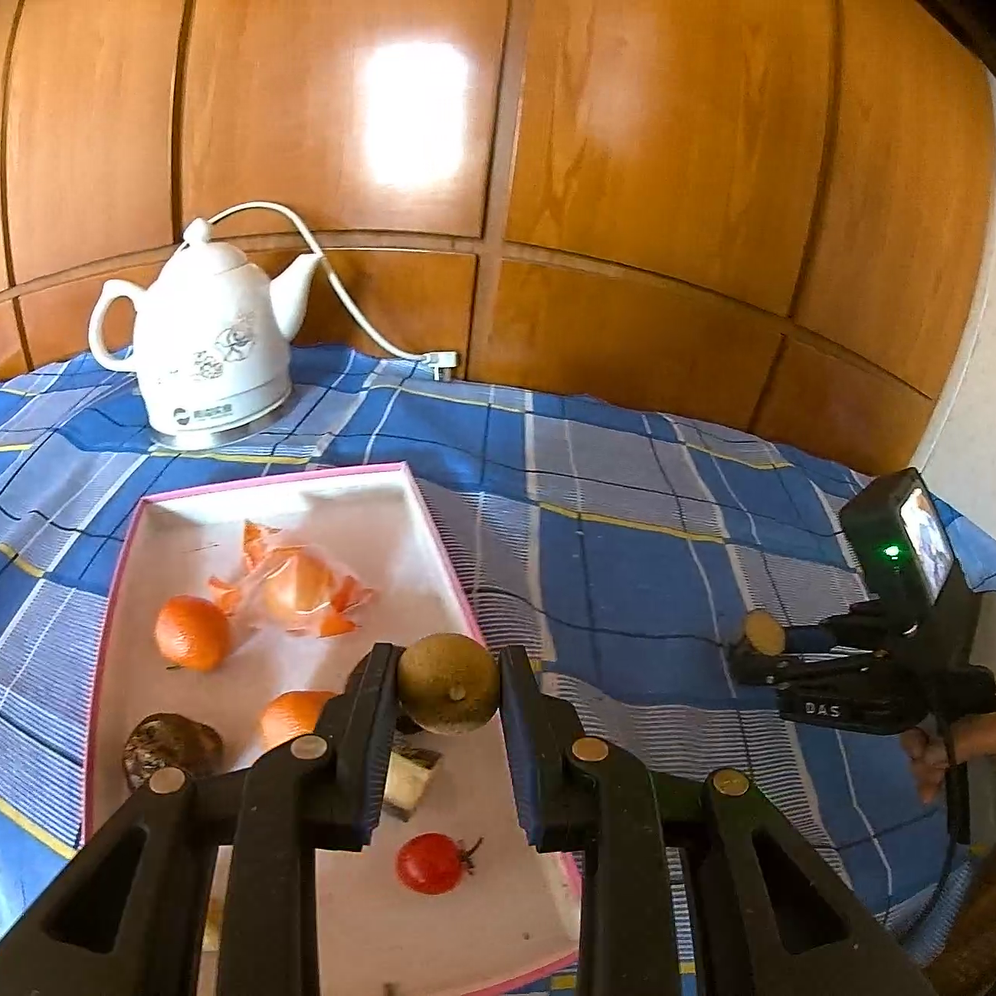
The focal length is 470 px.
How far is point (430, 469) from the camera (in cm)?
35.9
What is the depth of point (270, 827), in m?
0.06
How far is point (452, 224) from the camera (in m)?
0.42
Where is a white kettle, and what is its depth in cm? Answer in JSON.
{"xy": [217, 326], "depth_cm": 31.9}
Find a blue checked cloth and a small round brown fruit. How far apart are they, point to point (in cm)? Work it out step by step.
Blue checked cloth: at (613, 541), depth ≈ 33.1 cm
Small round brown fruit: at (447, 676), depth ≈ 10.8 cm
Offset across the image ≈ 12.6 cm
Depth offset = 33.1 - 10.8 = 22.3 cm
Straight-line distance = √(offset across the image² + depth offset²) = √(12.6² + 22.3²) = 25.6 cm
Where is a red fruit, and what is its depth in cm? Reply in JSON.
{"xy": [430, 863], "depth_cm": 14.2}
